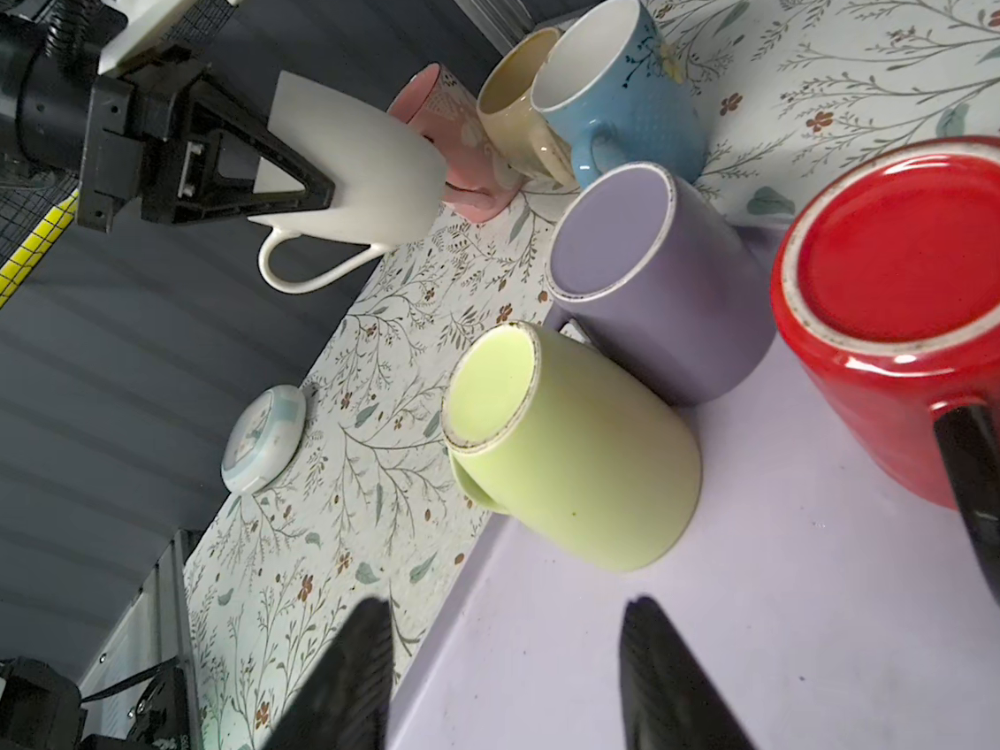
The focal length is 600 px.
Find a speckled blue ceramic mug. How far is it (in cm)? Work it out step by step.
Position in the image: (611, 93)
Edge pixels: (566, 140), (682, 71)
Size in the image = √((682 − 566)² + (140 − 71)²) = 135 px
Real size ≈ 7.6 cm
Distance = focal length × real size / size in the image = 600 × 7.6 / 135 = 33.8 cm
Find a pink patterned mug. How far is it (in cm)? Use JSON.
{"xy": [434, 104], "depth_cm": 48.7}
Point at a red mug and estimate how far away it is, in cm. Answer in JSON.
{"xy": [958, 321], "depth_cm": 15.1}
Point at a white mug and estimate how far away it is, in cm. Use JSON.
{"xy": [381, 163], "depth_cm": 33.3}
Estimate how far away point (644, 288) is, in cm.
24.8
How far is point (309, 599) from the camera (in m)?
0.446
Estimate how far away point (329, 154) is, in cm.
31.9
